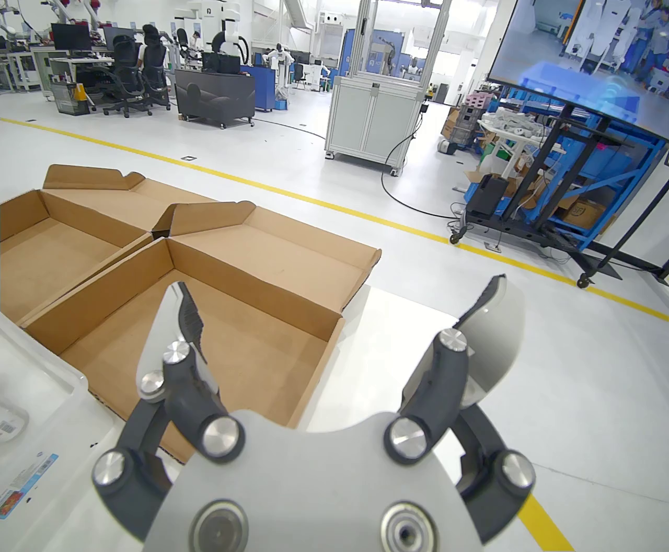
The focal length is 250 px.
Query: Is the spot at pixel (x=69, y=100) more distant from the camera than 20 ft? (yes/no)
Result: no
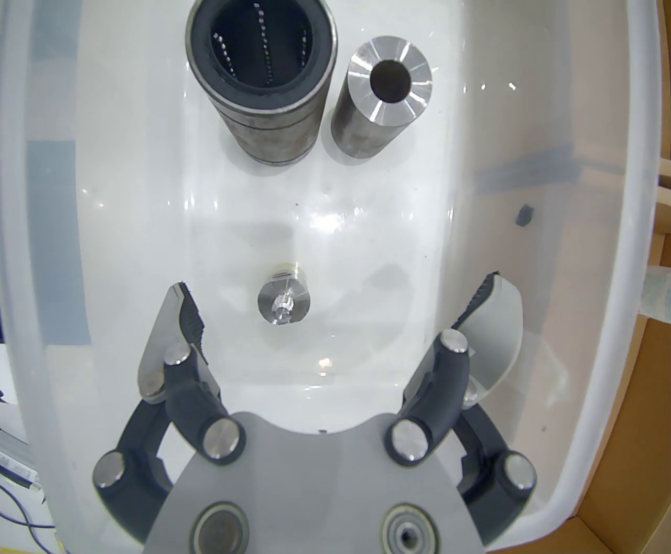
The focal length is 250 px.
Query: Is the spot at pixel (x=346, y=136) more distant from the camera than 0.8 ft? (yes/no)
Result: no
